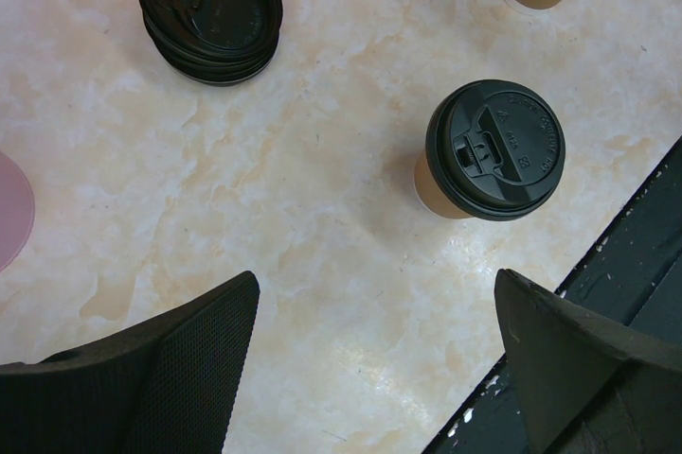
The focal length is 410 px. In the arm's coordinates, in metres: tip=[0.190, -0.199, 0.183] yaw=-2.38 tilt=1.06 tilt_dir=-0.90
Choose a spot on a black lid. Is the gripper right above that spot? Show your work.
Black lid: pixel (495, 139)
Where the gripper would land: (339, 292)
Gap right in the image ≈ 0.083 m
Gap up in the image ≈ 0.087 m
Image right, in the arm's axes = (cos(yaw), sin(yaw)) = (cos(-2.38), sin(-2.38)) = (-0.724, -0.690)
Image up, in the arm's axes = (-sin(yaw), cos(yaw)) = (0.690, -0.724)
Move = gap right · image right + gap up · image up = 0.083 · (-0.724, -0.690) + 0.087 · (0.690, -0.724) = (0.000, -0.120) m
Goal = tip + move = (0.190, -0.199) + (0.000, -0.120) = (0.190, -0.319) m
Length of the move = √(0.000² + (-0.120)²) = 0.120 m
Lined up (within 0.02 m)? 0.120 ≥ 0.02, so no
